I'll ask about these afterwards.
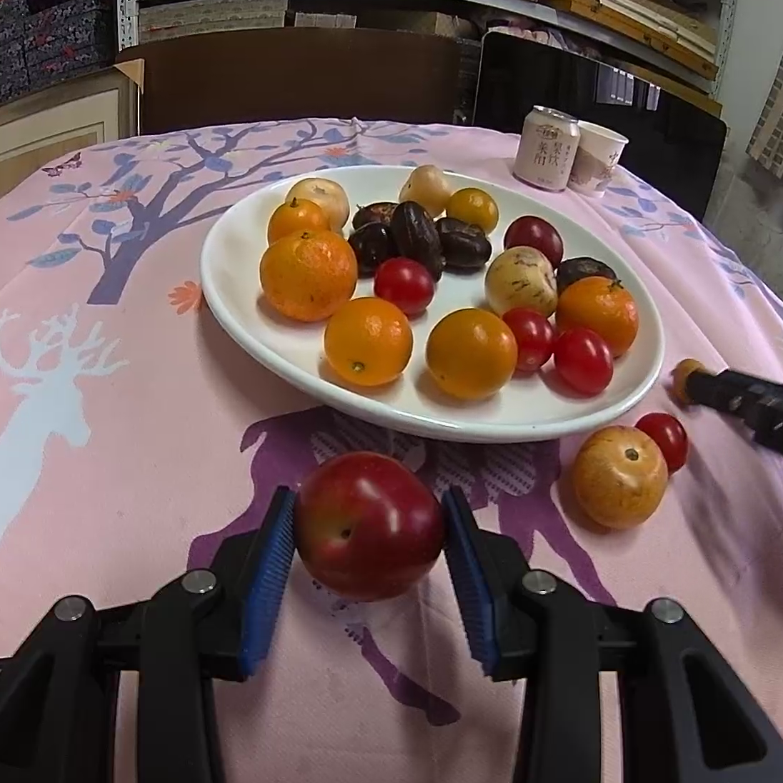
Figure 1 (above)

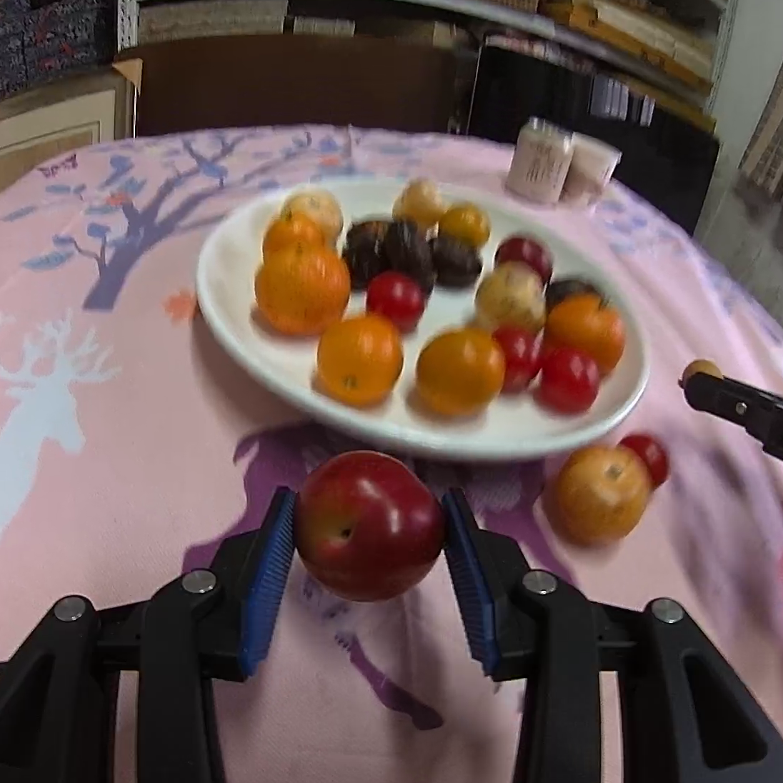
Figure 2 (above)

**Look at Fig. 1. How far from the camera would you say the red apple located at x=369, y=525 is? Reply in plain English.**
Close to 0.100 metres.

